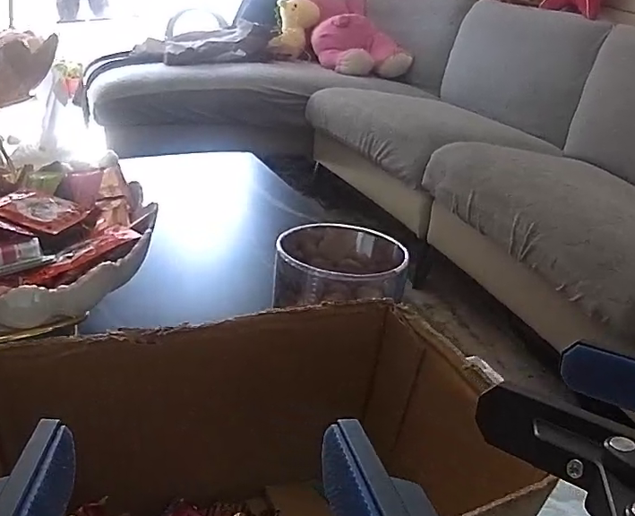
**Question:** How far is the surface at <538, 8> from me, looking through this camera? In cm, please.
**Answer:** Approximately 180.0 cm.

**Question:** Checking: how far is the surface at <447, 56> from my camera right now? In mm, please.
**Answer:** About 2078 mm from the camera.

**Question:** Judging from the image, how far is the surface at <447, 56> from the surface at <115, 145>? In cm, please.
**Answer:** 132.7 cm

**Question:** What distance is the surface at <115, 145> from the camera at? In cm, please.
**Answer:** 178.8 cm from the camera.

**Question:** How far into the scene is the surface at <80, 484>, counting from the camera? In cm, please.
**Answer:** 27.1 cm or so.

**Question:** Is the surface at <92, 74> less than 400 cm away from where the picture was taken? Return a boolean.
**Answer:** true

